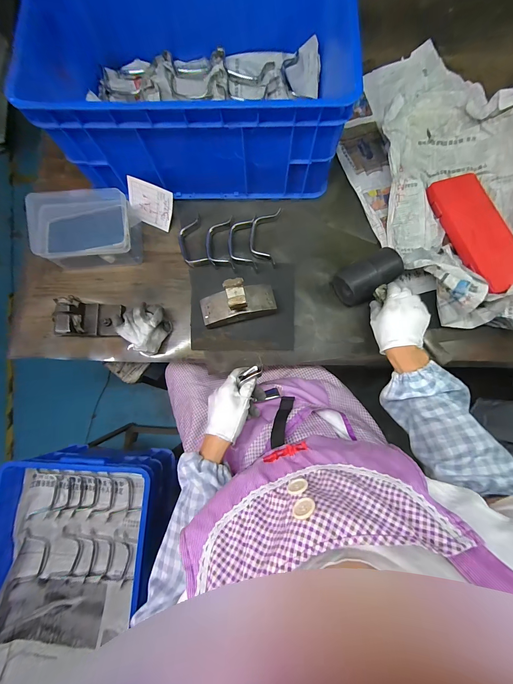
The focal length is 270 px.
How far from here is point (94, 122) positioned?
42.2cm

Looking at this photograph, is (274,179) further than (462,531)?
Yes

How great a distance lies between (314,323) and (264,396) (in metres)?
0.187

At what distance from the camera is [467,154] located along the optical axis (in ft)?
1.879

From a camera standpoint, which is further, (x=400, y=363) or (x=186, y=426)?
(x=186, y=426)

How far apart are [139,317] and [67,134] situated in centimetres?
31.2

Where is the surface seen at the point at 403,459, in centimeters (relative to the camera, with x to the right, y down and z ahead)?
(15.2, 12.2, 28.1)

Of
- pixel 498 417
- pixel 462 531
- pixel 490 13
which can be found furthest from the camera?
pixel 498 417

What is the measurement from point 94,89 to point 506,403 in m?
1.704

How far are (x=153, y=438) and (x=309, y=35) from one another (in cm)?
148.1

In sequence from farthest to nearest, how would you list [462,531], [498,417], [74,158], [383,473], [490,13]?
1. [498,417]
2. [490,13]
3. [74,158]
4. [383,473]
5. [462,531]

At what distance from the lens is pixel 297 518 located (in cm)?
21.1

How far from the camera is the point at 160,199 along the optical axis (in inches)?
21.84

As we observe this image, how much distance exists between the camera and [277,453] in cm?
31.9

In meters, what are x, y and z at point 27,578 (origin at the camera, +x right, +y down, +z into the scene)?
(-0.532, 0.550, 0.631)

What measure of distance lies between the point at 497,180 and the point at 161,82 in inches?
28.74

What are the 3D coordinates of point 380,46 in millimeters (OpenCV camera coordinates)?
(313, -748, 685)

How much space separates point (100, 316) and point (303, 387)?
1.387 feet

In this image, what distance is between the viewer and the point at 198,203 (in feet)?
1.916

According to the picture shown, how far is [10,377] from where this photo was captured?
1287 mm

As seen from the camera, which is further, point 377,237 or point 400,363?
point 377,237

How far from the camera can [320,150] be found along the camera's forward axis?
18.73 inches

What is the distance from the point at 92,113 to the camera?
407 millimetres
